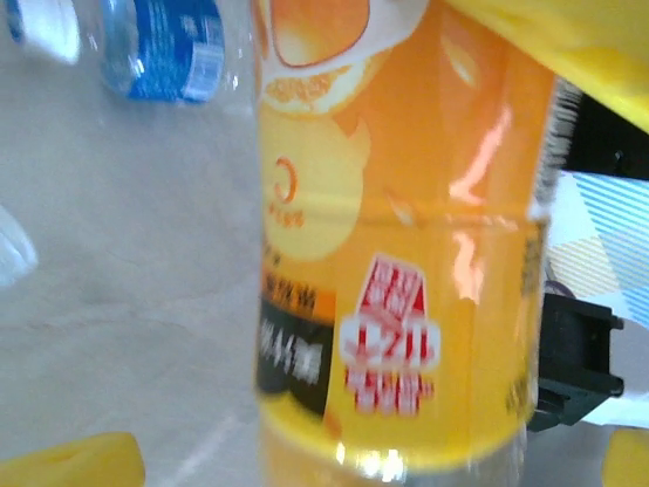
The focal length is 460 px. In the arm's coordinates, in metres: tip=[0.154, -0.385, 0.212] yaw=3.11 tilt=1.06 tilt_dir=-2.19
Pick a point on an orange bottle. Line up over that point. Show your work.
Orange bottle: pixel (415, 143)
Where the gripper would land: (371, 456)
Gap right in the picture ≈ -0.025 m (measured in the arm's xy plane; from this camera angle, the point appears right of the landing spot)
Gap up in the picture ≈ 0.043 m
Picture right, in the arm's axes = (cos(yaw), sin(yaw)) = (cos(3.11), sin(3.11)) = (-1.000, 0.032)
Picture up, in the arm's axes = (-sin(yaw), cos(yaw)) = (-0.032, -1.000)
Move = gap right × picture right + gap up × picture up = -0.025 × (-1.000, 0.032) + 0.043 × (-0.032, -1.000) = (0.024, -0.044) m
New position = tip + move = (0.154, -0.385) + (0.024, -0.044) = (0.178, -0.429) m
Length of the move = √(0.024² + (-0.044)²) = 0.050 m
Lined up already (within 0.02 m)? 0.050 ≥ 0.02, so no
